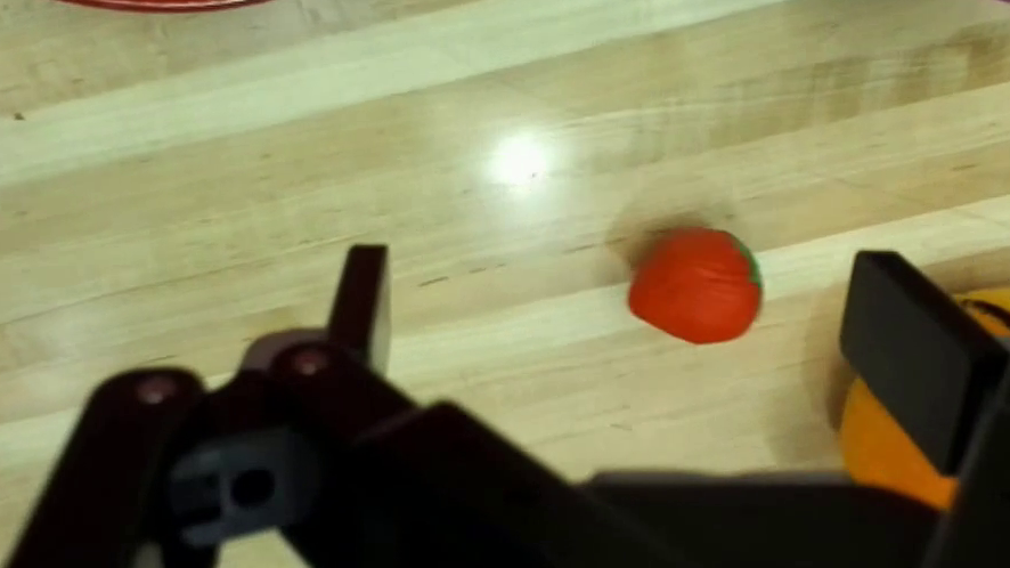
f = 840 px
Side to side, the width of the small red strawberry is about 5 centimeters.
The pale wooden tabletop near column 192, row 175 lies at a distance from the small red strawberry near column 698, row 285 of about 19 centimeters.
